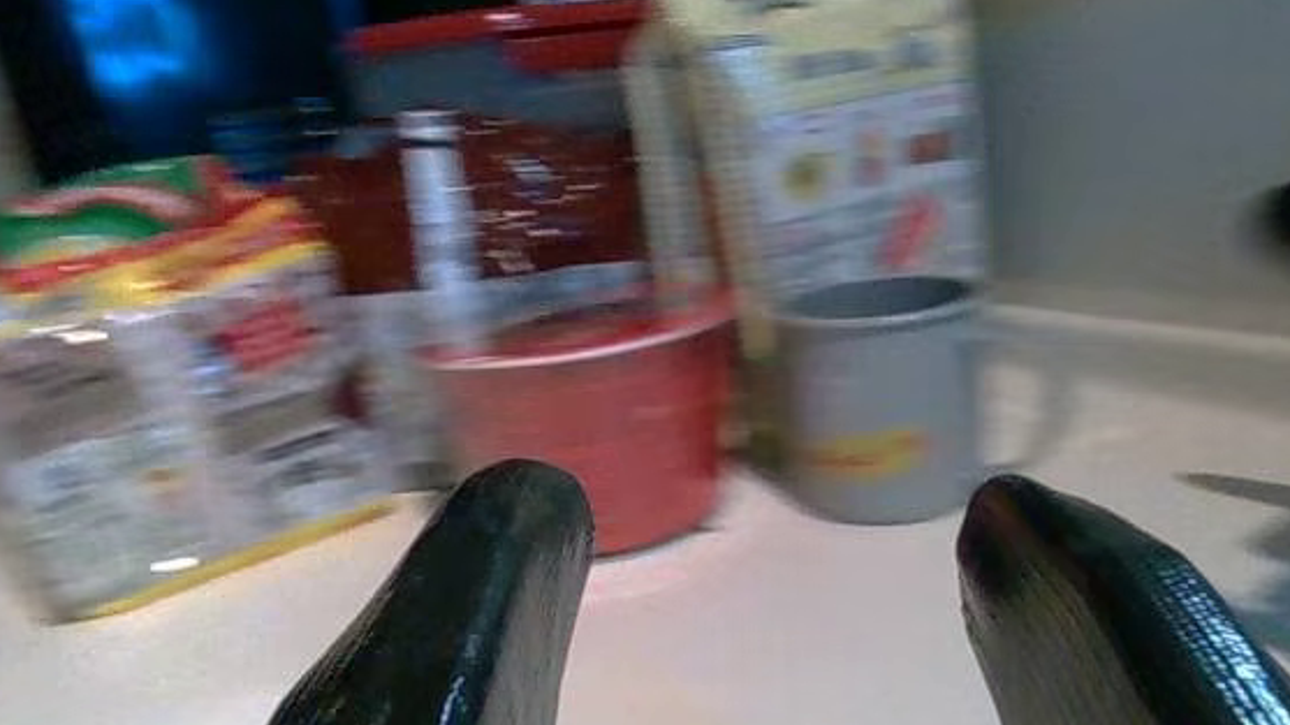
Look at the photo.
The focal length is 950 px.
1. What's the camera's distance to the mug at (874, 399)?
13.3 inches
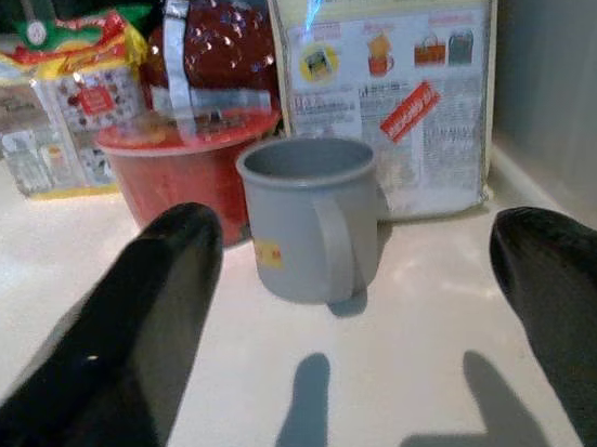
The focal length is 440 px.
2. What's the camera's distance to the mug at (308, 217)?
9.0 inches
